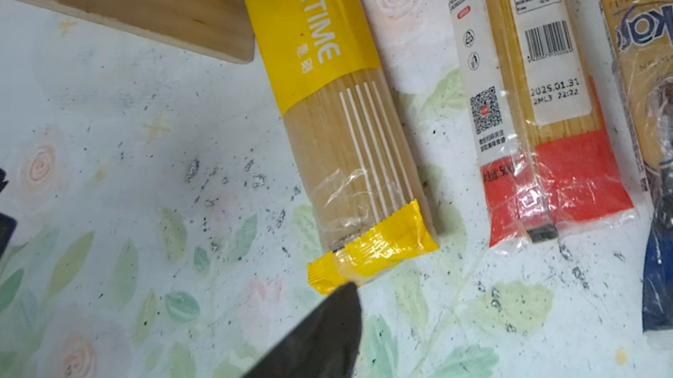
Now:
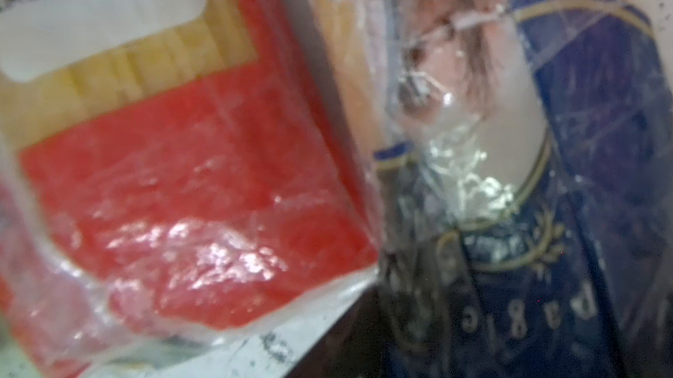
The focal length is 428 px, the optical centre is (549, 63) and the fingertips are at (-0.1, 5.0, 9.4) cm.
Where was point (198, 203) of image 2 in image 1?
[584, 172]
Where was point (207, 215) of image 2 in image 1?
[586, 176]
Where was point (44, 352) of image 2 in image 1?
[503, 223]
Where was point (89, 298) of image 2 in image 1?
[541, 199]
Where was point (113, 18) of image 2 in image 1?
[567, 110]
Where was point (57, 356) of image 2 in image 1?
[508, 226]
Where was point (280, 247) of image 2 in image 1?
[605, 193]
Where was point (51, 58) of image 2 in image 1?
[548, 120]
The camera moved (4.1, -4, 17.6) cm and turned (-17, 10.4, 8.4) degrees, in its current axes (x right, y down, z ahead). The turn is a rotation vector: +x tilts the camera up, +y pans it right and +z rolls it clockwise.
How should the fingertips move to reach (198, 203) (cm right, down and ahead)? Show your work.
Same point in image 1: (584, 172)
Lens distortion: small
With the camera's turn undone = (584, 172) rotated by (17, -10.4, -8.4) degrees = (512, 42)
Shift in x = 512 − 198 = 314 px
Pixels from centre = 512 − 549 = -37 px
Depth = (focal length × move right − pixels from centre × move ahead) ÷ shift = (428 × 4.1 − (-37) × 17.6) ÷ 314 = (1754.8 − (-651.2)) ÷ 314 = 2406 ÷ 314 = 7.7 cm
Right of the camera ≈ -6.3 cm
Down from the camera ≈ 2.3 cm
Offset = (right, down, depth) − fingertips = (-6.3, 2.3, 7.7) − (-0.1, 5.0, 9.4) = (-6.2, -2.7, -1.7) cm
Between the fingers? no
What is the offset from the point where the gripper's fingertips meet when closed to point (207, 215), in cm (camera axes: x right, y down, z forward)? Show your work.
Same point in image 1: (586, 176)
Lens distortion: small
With the camera's turn undone = (586, 176) rotated by (17, -10.4, -8.4) degrees = (514, 46)
Shift in x = 514 − 207 = 307 px
Pixels from centre = 514 − 549 = -35 px
Depth = (focal length × move right − pixels from centre × move ahead) ÷ shift = (428 × 4.1 − (-35) × 17.6) ÷ 307 = (1754.8 − (-616)) ÷ 307 = 2370.8 ÷ 307 = 7.7 cm
Right of the camera ≈ -6.2 cm
Down from the camera ≈ 2.5 cm
Offset = (right, down, depth) − fingertips = (-6.2, 2.5, 7.7) − (-0.1, 5.0, 9.4) = (-6.1, -2.5, -1.7) cm
Between the fingers? no
